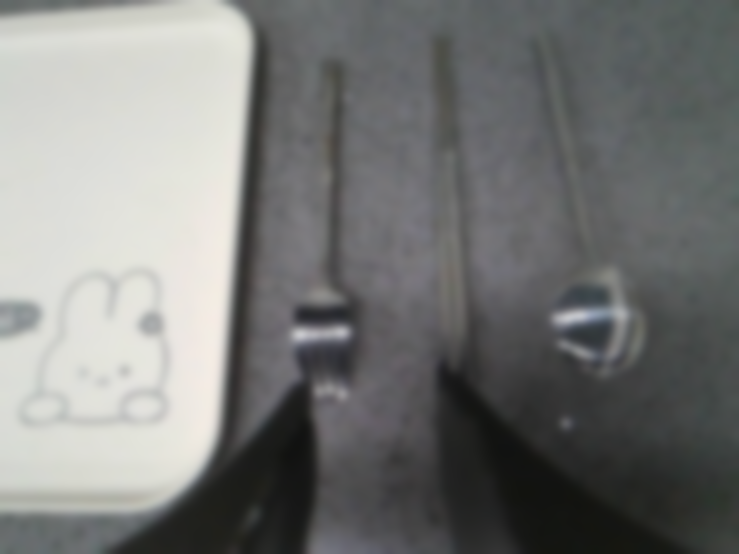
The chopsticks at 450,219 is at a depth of 271 millimeters.
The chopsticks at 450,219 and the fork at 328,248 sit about 60 millimeters from each other.
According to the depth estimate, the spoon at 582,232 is 263 millimeters from the camera.
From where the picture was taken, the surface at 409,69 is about 307 millimeters away.
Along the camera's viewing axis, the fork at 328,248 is 272 millimeters out.
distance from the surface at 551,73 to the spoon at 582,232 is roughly 90 millimeters
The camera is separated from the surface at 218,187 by 290 millimeters.
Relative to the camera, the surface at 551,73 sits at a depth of 295 millimeters.
